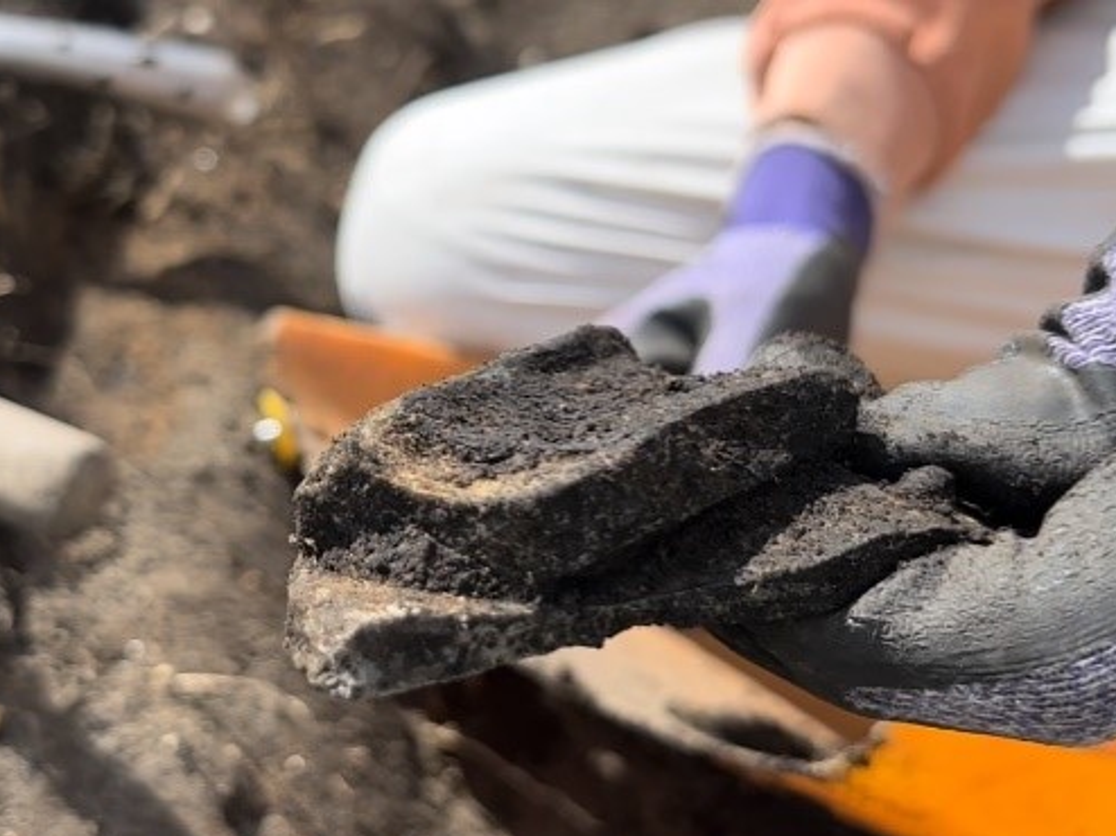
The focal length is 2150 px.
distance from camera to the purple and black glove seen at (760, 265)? 845 mm
